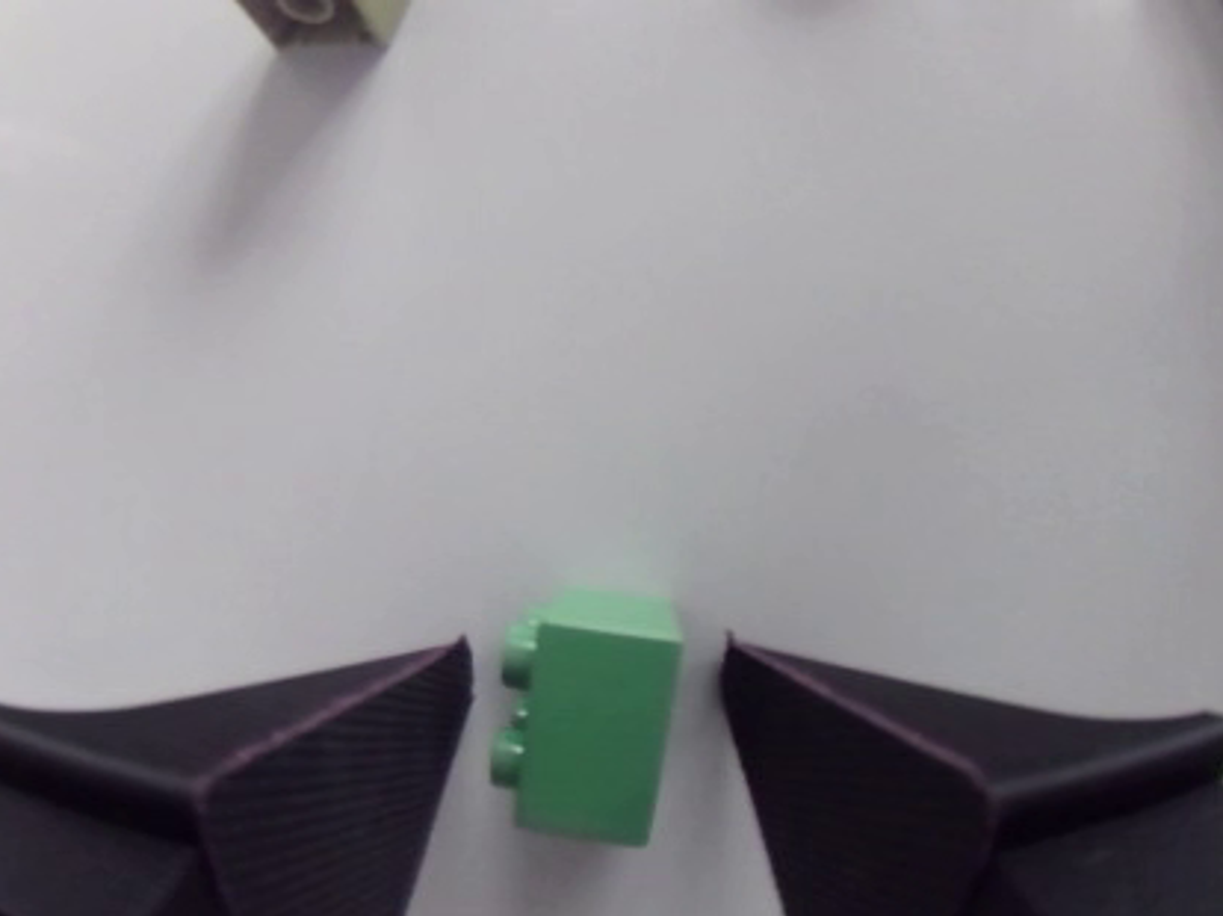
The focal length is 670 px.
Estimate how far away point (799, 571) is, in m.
0.113
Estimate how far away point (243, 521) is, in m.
0.120
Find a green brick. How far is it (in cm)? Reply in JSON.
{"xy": [595, 648], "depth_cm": 8.5}
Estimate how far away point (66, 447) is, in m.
0.123
